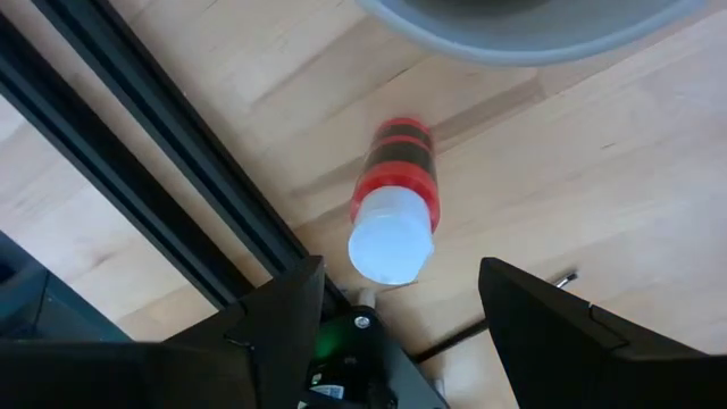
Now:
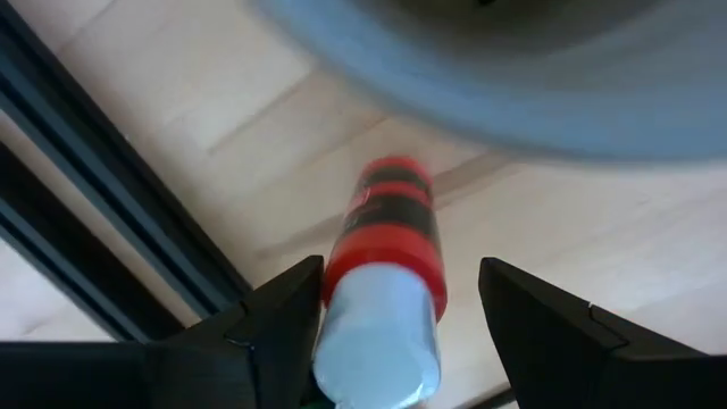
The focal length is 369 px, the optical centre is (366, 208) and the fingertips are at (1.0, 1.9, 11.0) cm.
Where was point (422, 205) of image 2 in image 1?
[424, 151]
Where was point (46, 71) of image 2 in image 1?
[122, 35]
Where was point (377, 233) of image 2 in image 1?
[391, 166]
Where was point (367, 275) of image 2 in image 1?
[384, 193]
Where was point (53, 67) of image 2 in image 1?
[127, 34]
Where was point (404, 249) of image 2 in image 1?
[411, 177]
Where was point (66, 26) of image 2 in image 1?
[136, 1]
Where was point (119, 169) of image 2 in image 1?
[180, 118]
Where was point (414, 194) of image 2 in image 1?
[418, 143]
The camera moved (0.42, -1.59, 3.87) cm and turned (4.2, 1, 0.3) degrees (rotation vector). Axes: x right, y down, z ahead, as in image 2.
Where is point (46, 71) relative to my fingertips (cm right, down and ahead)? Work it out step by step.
In image 1: (122, 35)
Lens distortion: small
Corrected for the turn = (122, 35) rotated by (-4.2, -1, -0.3) degrees = (120, 66)
Disparity in x = 120 - 46 = 74 px
Pixels from centre = 120 - 366 = -246 px
Depth = (focal length * move right - pixels from centre * move ahead) / disparity = (369 * 0.42 - (-246) * 3.87) / 74 = (154.98 - (-952.02)) / 74 = 1107 / 74 = 15.0 cm
Right of the camera ~ -13.2 cm
Down from the camera ~ -5.7 cm
Offset = (right, down, depth) - fingertips = (-13.2, -5.7, 15.0) - (1.0, 1.9, 11.0) = (-14.2, -7.6, 4.0) cm
Between the fingers? no
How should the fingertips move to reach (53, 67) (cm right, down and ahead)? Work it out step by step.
In image 1: (127, 34)
Lens distortion: small
Corrected for the turn = (127, 34) rotated by (-4.2, -1, -0.3) degrees = (125, 65)
Disparity in x = 125 - 53 = 72 px
Pixels from centre = 125 - 366 = -241 px
Depth = (focal length * move right - pixels from centre * move ahead) / disparity = (369 * 0.42 - (-241) * 3.87) / 72 = (154.98 - (-932.67)) / 72 = 1087.65 / 72 = 15.1 cm
Right of the camera ~ -13.0 cm
Down from the camera ~ -5.8 cm
Offset = (right, down, depth) - fingertips = (-13.0, -5.8, 15.1) - (1.0, 1.9, 11.0) = (-14.0, -7.7, 4.1) cm
Between the fingers? no
